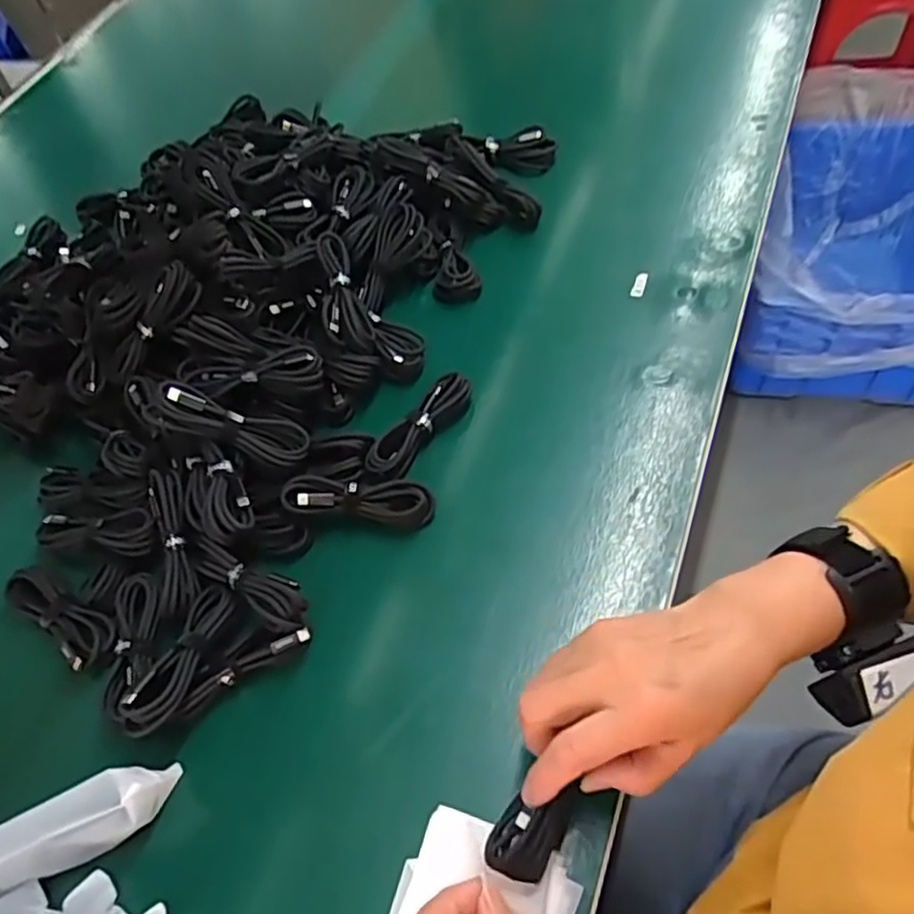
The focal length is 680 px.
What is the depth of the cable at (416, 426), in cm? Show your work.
Endpoints: (469, 380), (371, 477)
Actual size ~ 10.7 cm
Size in the image = sqrt((469 - 371)**2 + (477 - 380)**2) = 138 px
Depth = focal length * actual size / size in the image = 680 * 10.7 / 138 = 52.7 cm
